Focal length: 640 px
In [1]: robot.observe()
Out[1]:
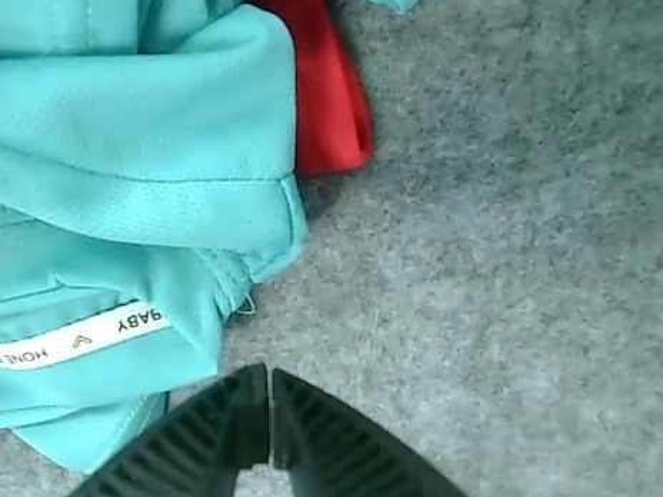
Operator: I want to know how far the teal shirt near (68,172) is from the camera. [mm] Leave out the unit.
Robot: 137
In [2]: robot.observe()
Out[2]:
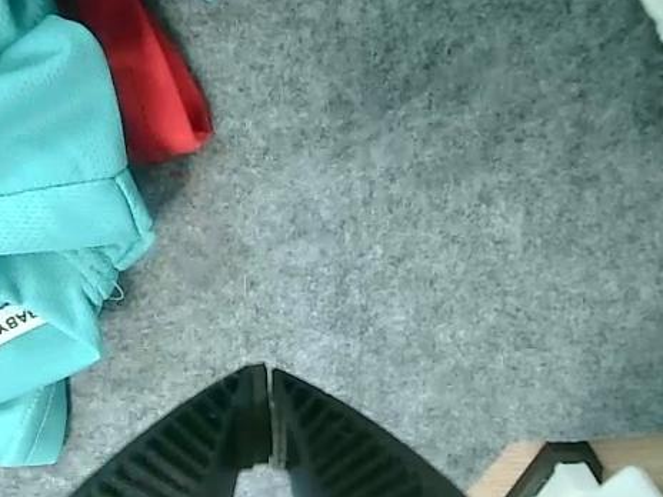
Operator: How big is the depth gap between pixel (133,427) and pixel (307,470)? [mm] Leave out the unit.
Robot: 127
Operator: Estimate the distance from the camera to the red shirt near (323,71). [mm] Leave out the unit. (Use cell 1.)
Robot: 166
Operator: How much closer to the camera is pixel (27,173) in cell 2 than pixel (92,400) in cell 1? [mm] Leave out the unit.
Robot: 35
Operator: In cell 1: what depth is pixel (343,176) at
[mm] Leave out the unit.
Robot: 183
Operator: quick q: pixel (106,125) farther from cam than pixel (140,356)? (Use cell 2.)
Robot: No.
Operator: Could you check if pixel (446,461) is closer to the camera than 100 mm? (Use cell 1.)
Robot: No.
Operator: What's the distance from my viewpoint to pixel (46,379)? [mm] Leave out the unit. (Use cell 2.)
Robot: 194
